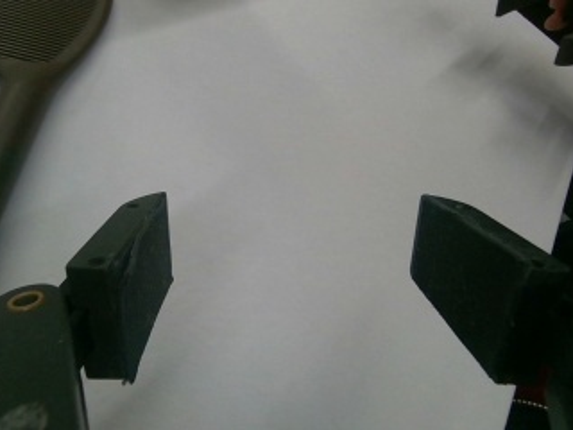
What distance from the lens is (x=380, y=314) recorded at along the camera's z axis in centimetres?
19.5

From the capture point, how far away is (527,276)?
7.3 cm

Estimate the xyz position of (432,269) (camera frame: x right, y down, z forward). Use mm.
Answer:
(36, 13, 99)

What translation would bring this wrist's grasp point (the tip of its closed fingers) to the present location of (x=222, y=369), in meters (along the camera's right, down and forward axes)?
(-0.025, 0.057, 0.035)

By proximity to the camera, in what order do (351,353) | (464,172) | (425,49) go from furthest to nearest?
(425,49)
(464,172)
(351,353)

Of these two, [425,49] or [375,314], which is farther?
[425,49]

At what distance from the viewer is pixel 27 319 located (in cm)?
5.9

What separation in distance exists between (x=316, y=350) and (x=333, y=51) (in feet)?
0.713

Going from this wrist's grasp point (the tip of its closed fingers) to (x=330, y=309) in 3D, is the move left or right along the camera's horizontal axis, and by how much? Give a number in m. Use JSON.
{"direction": "right", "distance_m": 0.020}

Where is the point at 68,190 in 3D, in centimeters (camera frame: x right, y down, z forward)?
(-8.9, -1.0, 15.2)

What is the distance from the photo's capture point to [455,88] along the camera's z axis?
1.138 ft

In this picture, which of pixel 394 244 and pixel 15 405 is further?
pixel 394 244

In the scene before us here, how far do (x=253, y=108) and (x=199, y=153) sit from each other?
51 mm

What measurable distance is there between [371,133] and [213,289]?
15.8 centimetres

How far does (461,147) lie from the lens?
0.304 meters

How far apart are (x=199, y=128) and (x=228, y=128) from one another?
0.016m

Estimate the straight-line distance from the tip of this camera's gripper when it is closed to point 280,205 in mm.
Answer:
87

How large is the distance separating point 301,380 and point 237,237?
67 mm

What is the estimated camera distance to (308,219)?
20.3cm

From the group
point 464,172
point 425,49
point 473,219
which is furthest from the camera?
point 425,49

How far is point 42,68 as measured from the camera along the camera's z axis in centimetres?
16.1

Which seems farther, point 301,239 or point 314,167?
point 314,167

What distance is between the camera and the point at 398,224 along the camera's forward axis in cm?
23.2

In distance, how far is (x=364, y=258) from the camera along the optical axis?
207mm

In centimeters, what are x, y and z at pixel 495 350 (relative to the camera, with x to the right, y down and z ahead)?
(4.0, 2.6, 7.8)

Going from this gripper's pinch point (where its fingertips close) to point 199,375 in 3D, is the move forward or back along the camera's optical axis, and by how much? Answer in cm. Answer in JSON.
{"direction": "forward", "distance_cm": 3.0}

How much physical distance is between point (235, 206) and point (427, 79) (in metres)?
0.231
